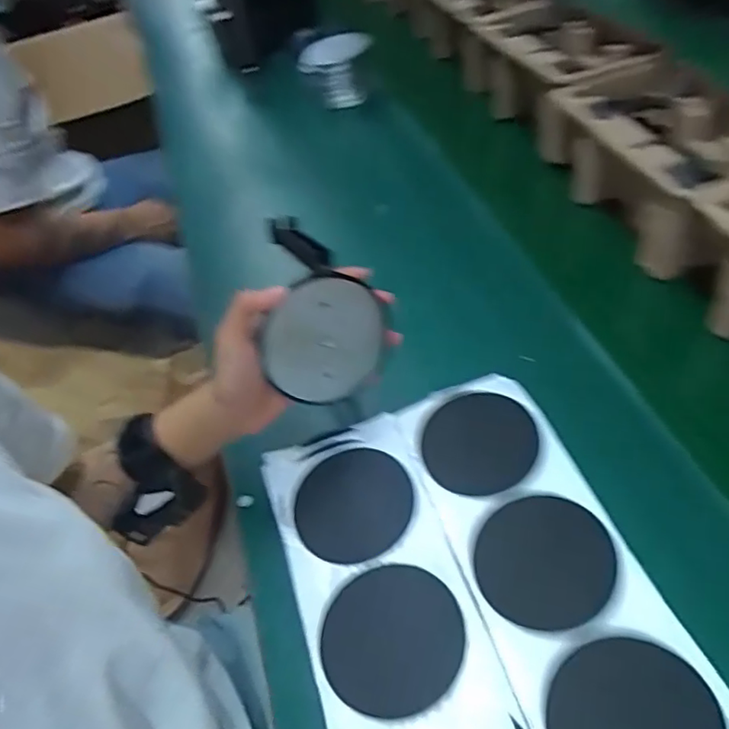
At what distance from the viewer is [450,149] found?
2.763 feet

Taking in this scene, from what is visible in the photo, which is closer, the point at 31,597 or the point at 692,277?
the point at 31,597

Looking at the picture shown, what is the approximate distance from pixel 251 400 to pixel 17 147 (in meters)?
0.688

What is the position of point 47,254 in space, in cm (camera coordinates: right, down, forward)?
(-51.0, -17.7, 94.0)

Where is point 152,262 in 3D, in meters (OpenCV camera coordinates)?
(-0.366, -0.175, 1.005)

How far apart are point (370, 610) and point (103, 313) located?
0.755 meters

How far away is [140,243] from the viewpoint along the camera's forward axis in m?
0.999

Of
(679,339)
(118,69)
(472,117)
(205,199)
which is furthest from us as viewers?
(205,199)

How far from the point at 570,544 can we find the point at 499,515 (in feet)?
0.165

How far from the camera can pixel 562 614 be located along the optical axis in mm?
367

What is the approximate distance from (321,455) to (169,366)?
0.483m

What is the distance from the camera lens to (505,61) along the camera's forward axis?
0.705 m

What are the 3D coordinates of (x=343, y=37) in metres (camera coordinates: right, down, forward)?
(-0.033, -0.517, 0.923)

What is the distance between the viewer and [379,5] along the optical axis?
1128mm

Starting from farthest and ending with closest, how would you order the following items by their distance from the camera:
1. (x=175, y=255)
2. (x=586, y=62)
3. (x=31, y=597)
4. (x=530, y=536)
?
(x=175, y=255) > (x=586, y=62) > (x=530, y=536) > (x=31, y=597)

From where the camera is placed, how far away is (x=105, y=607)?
0.294 m

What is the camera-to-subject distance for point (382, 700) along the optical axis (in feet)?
1.182

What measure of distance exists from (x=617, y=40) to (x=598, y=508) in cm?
56.3

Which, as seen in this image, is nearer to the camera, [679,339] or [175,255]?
[679,339]

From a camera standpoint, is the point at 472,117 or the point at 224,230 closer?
the point at 472,117

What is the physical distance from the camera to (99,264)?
38.35 inches

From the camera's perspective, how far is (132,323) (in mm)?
974

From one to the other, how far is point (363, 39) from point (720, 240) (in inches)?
25.67
